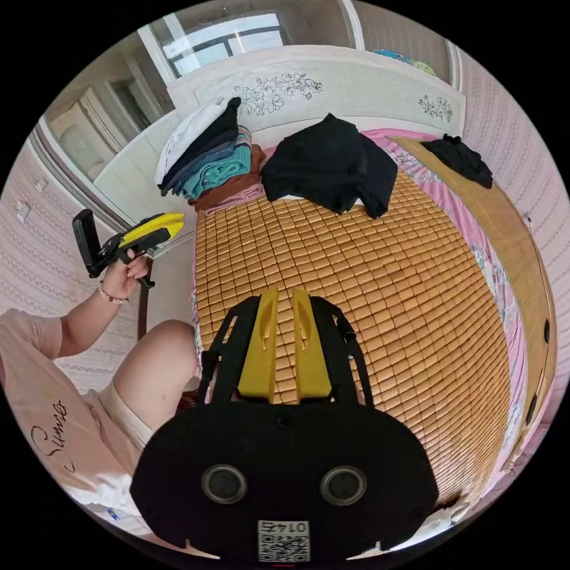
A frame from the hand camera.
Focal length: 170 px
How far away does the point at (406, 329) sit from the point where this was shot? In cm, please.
approx. 27.0 cm

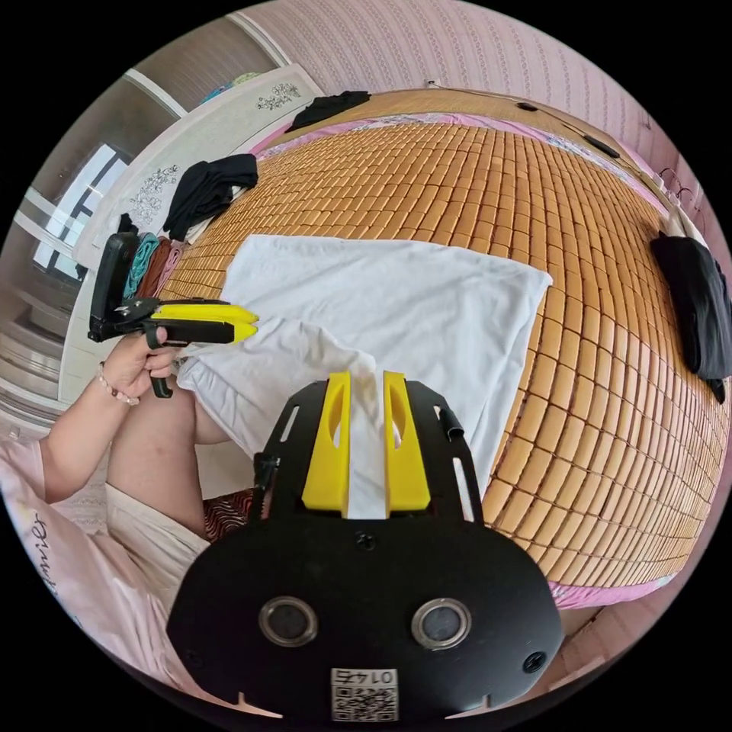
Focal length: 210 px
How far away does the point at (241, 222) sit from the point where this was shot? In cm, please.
approx. 40.4 cm

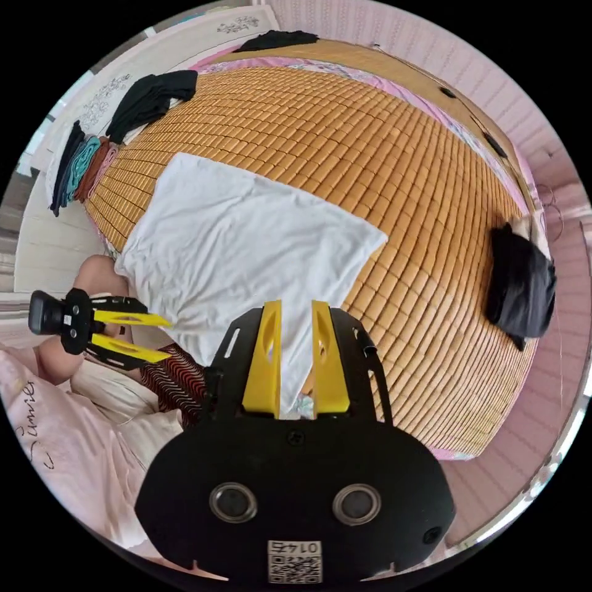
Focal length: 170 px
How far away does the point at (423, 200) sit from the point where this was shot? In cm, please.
approx. 23.1 cm

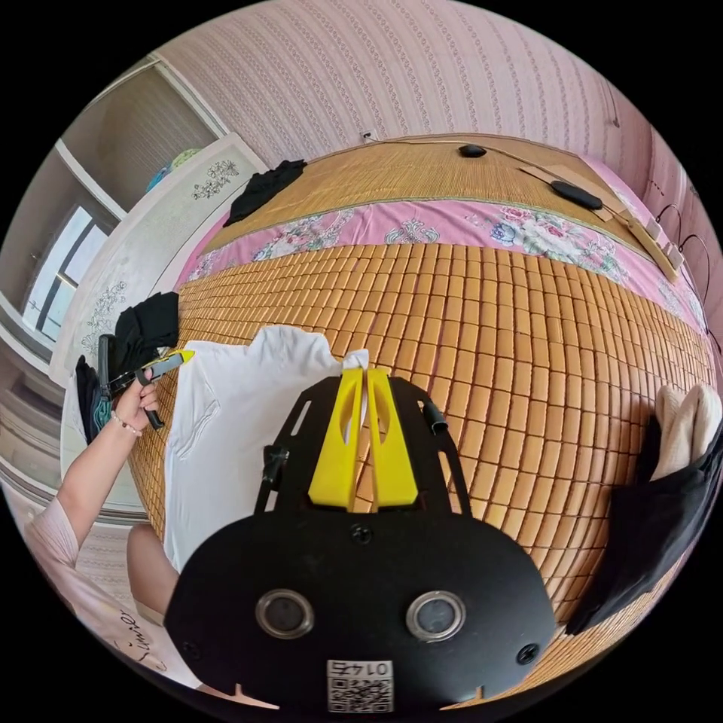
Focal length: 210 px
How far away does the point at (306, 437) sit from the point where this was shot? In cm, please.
approx. 7.6 cm

